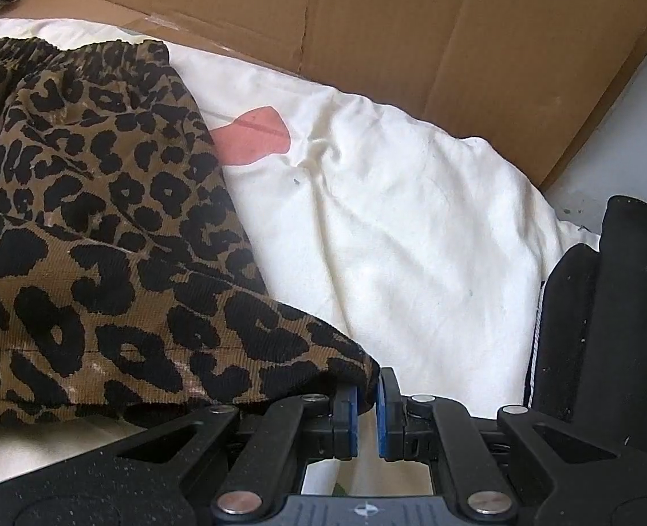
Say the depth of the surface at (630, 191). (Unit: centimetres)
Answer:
26.5
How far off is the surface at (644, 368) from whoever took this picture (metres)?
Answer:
0.179
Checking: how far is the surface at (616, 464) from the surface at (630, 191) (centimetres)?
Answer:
29.6
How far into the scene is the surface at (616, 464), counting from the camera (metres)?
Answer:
0.054
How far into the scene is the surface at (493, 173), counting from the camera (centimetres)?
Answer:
26.0
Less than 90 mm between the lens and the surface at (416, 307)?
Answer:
no
